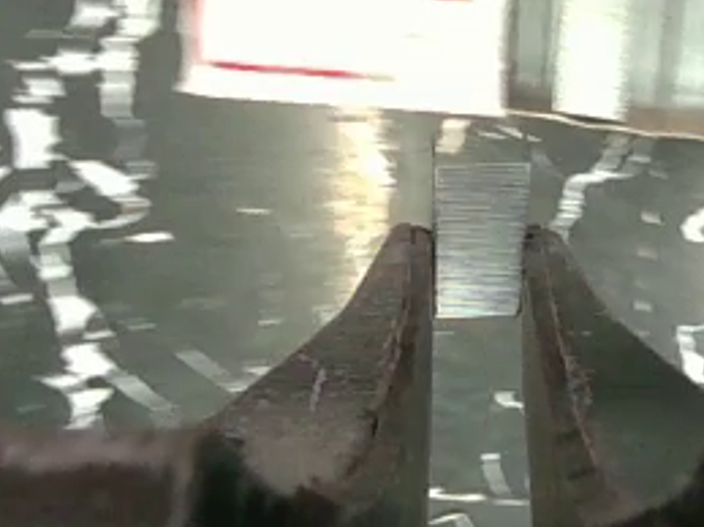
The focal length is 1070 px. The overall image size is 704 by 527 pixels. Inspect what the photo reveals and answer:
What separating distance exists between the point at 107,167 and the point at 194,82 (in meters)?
0.038

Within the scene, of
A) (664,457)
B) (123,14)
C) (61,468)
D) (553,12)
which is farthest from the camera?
(123,14)

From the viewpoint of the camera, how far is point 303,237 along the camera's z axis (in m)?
0.245

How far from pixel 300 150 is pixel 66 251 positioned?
6.7cm

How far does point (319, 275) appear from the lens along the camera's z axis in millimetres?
248

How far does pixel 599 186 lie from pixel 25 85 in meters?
0.132

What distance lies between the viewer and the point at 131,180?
253 millimetres

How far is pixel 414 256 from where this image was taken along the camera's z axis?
13.2cm

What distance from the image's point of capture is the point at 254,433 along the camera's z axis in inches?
3.26

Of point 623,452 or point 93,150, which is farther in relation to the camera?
point 93,150

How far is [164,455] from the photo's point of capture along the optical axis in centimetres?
3.8

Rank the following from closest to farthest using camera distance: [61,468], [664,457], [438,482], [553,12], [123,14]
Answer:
[61,468]
[664,457]
[553,12]
[123,14]
[438,482]

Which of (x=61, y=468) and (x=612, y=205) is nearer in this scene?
(x=61, y=468)

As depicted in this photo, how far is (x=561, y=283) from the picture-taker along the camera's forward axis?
11.9cm

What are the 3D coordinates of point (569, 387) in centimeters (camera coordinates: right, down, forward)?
(1.8, 1.0, 9.0)

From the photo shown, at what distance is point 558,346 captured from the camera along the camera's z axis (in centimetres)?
9.9

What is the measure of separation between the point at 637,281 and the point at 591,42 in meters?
0.055

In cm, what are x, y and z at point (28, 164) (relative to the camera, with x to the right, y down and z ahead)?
(-7.5, -2.4, 26.0)

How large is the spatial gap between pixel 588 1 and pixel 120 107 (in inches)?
4.31

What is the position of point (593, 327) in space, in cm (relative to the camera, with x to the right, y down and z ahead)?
(2.4, 0.6, 10.5)

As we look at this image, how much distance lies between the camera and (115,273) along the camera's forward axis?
0.264 meters

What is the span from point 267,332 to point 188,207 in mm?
35

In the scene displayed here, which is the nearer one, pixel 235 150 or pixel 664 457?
pixel 664 457
